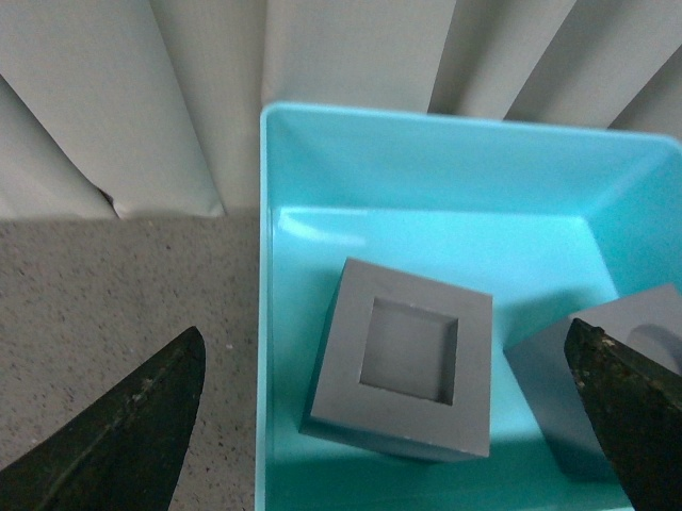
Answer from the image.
The distance between the camera and point (172,434) comes out to 3.3 in.
Of point (600,421) and point (74,398), the more remote from the camera is point (74,398).
Of point (601,282) and point (378,462), the shallower in depth is point (378,462).
The scene depth at point (43,154) is 10.1 in.
The camera is separated from point (153,224) by 13.0 in.
